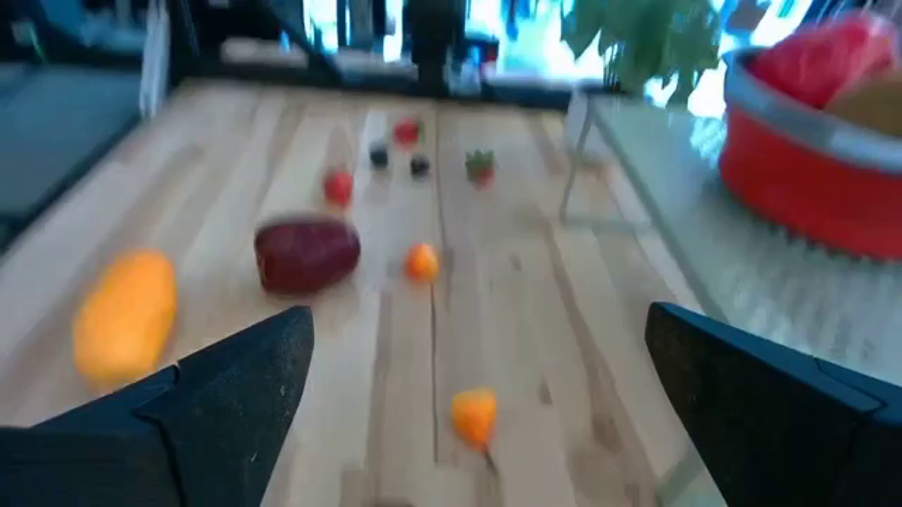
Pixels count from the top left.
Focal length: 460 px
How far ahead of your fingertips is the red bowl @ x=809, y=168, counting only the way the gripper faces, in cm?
Roughly 14.1 centimetres
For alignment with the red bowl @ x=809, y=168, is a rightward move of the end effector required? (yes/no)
Yes
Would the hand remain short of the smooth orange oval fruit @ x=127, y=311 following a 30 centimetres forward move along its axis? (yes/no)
No
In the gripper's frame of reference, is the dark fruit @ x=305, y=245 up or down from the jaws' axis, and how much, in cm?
Down: 6.6 centimetres
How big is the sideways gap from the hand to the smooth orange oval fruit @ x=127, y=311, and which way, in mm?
Left: 222 millimetres
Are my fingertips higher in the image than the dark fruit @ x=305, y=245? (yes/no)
No
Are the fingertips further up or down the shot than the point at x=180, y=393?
Up
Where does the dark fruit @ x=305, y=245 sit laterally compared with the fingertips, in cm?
Left: 12.2 centimetres
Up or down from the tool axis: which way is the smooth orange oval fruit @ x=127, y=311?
Down
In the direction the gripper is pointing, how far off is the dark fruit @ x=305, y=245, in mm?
Roughly 237 millimetres
